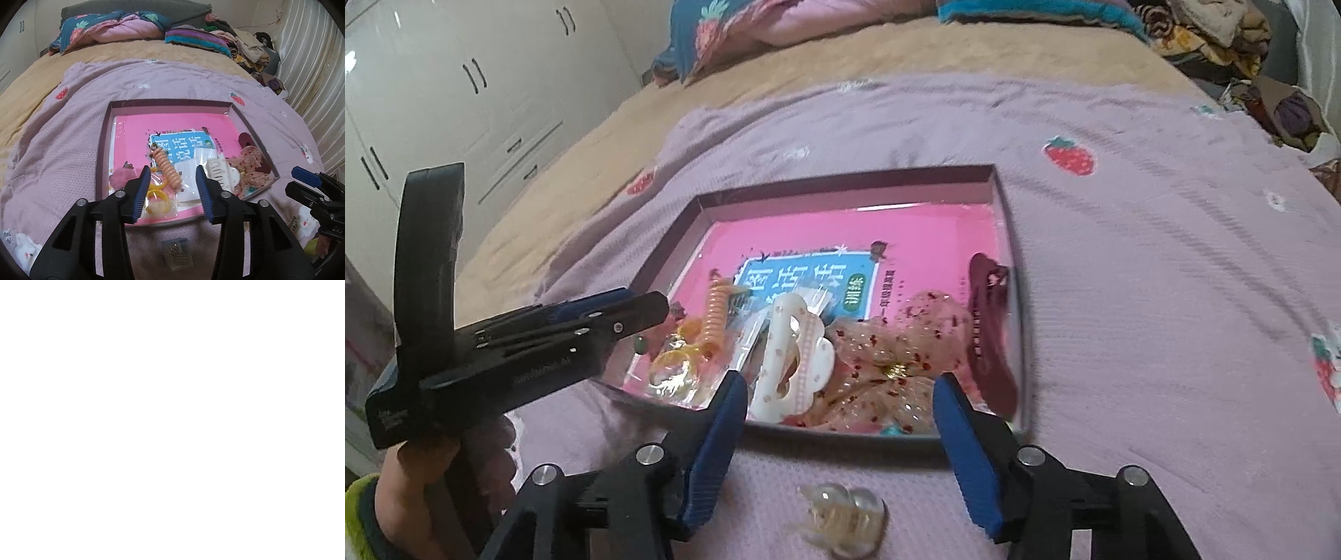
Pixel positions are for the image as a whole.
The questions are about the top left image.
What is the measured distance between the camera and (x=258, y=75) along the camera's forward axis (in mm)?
1288

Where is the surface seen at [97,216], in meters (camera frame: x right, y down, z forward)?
(-0.046, 0.049, 0.062)

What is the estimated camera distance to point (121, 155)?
21.2 cm

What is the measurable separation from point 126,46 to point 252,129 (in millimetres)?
876

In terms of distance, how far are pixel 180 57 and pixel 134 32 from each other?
0.57 meters

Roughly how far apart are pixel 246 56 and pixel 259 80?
0.35 meters

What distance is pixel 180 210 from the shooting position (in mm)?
167

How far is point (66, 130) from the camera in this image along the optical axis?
0.21m

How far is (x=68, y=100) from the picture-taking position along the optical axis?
270mm

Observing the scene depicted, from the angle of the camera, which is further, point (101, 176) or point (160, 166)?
point (160, 166)

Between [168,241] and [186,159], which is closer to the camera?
[168,241]

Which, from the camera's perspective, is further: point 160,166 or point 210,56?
point 210,56

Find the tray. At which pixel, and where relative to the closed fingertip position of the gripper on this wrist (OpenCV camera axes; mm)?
(103, 138), offset (-111, -33, 67)

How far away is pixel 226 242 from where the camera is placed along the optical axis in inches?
1.61

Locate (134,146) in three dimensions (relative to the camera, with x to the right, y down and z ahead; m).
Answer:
(-0.065, 0.017, 0.227)

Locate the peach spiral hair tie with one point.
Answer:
[168,170]

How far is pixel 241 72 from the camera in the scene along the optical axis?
0.70m

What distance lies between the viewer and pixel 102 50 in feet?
2.11

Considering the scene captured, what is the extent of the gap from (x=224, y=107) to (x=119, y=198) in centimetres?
32.6
